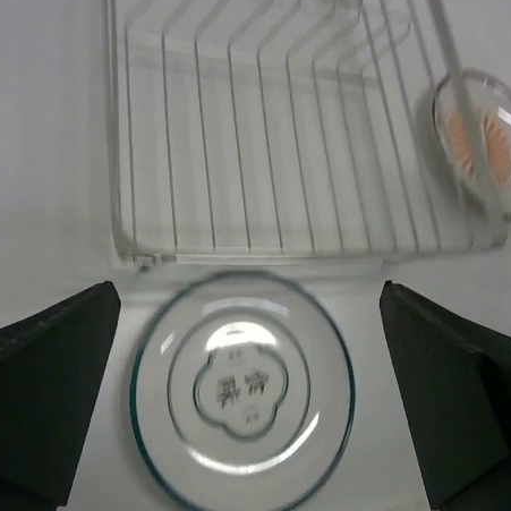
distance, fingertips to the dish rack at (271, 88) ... 34.0 cm
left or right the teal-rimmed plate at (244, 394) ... left
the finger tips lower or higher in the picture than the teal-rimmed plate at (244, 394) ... higher
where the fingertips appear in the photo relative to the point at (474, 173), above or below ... below
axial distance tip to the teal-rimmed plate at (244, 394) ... 4.5 cm
